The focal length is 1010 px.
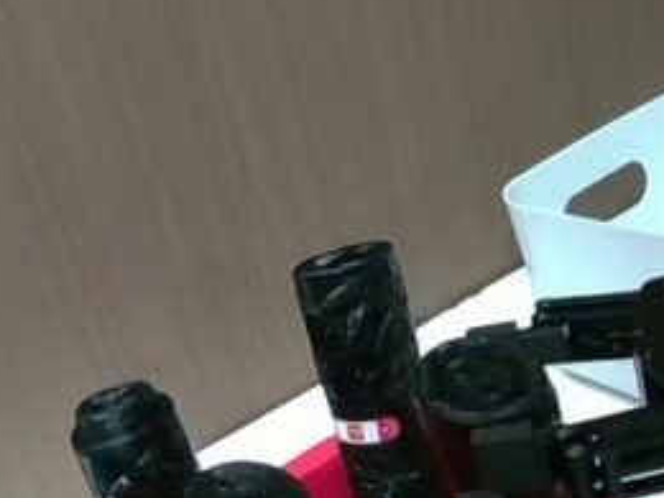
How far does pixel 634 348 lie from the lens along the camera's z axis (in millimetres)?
320

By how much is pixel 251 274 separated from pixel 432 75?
7.15 inches

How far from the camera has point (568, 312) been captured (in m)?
0.359

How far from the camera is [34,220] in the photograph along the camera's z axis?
0.548 meters

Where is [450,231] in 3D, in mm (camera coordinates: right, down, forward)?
(81, -13, 717)

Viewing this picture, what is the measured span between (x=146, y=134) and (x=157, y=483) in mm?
257

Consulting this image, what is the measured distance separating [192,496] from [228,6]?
1.164 ft

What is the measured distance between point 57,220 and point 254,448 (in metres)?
0.191

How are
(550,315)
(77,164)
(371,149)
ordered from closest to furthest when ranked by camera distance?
(550,315) → (77,164) → (371,149)

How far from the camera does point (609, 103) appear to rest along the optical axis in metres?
0.772

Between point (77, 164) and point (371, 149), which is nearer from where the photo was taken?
point (77, 164)

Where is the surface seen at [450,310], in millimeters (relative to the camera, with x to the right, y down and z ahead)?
(82, 43, 729)

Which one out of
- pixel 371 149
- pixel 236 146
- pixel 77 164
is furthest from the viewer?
pixel 371 149

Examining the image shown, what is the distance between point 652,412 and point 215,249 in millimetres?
364

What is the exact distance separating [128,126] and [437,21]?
0.745ft

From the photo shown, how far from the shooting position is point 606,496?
0.953 feet

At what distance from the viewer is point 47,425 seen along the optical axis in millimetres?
579

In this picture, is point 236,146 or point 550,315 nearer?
point 550,315

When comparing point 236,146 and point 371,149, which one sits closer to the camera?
point 236,146

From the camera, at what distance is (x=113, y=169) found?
0.567 m

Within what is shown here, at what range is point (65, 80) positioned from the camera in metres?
0.541

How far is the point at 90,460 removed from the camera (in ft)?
1.221

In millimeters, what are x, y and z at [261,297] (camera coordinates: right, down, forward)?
(-46, 31, 642)
